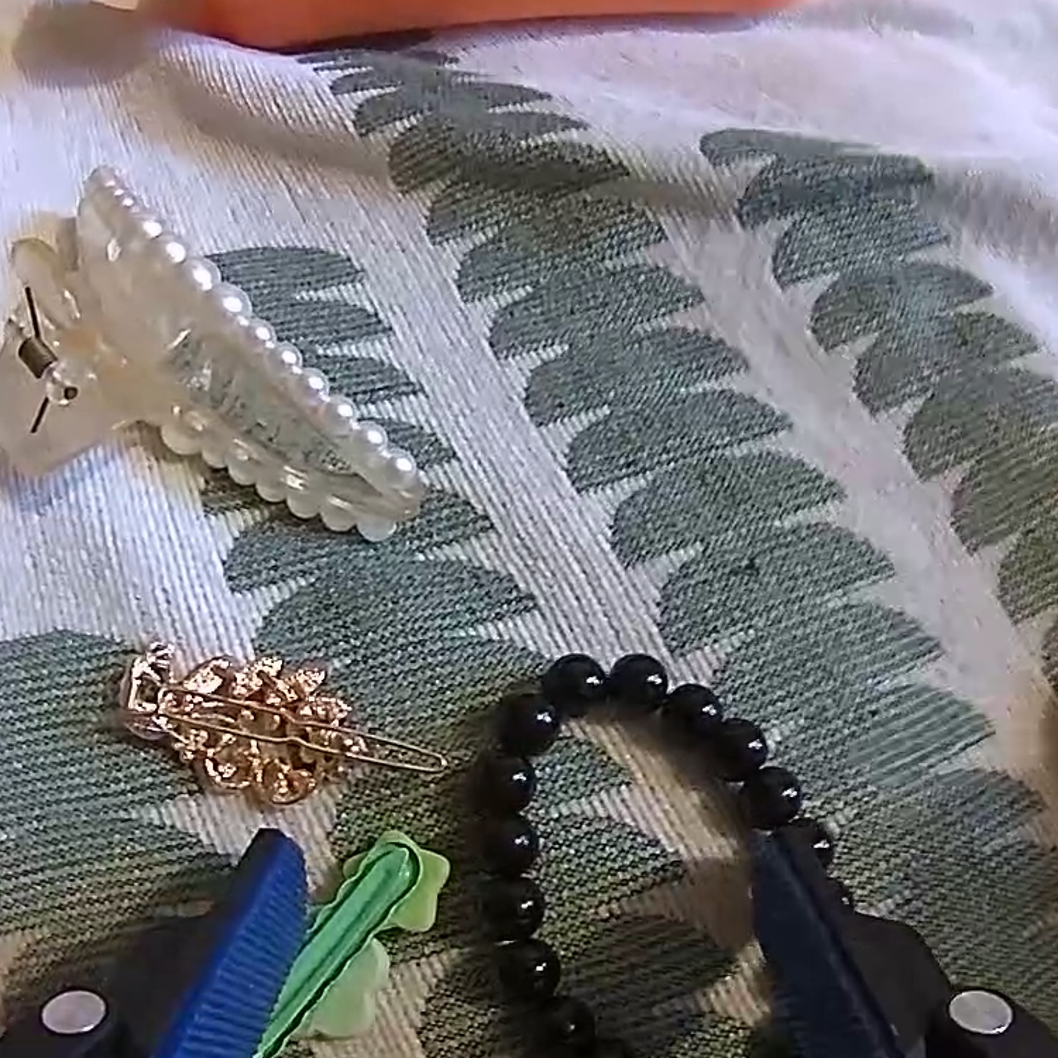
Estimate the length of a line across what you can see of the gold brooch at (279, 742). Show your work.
Real size ≈ 2.1 cm
Edge pixels: (269, 802), (293, 666)
Size in pixels = √((293 − 269)² + (802 − 666)²) = 138 px
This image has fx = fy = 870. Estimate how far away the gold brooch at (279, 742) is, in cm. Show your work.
Distance from the camera = focal length × real size / size in pixels = 870 × 2.1 / 138 = 13.2 cm
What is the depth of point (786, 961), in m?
0.099
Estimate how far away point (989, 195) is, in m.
0.164
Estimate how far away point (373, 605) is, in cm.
14.1
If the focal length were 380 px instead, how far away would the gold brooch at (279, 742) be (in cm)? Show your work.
Distance from the camera = focal length × real size / size in pixels = 380 × 2.1 / 138 = 5.8 cm
